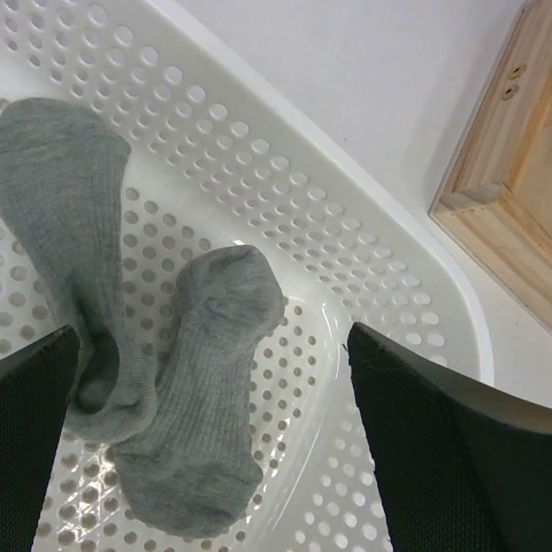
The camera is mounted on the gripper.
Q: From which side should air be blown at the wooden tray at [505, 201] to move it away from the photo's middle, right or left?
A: left
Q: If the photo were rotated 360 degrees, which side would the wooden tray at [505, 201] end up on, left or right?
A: right
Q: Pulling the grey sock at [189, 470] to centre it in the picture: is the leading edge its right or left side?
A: right
